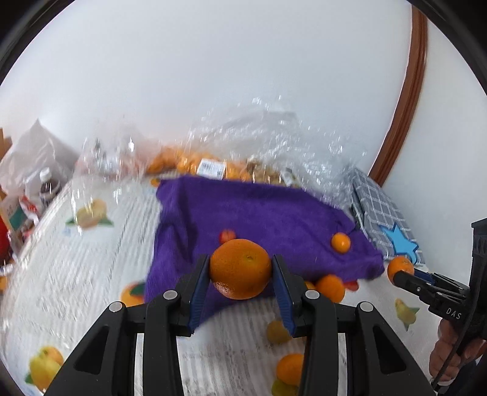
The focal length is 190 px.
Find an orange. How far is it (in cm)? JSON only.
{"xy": [240, 268], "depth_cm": 10.7}
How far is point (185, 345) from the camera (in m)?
0.135
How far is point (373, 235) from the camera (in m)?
0.339
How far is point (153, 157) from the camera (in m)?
0.337
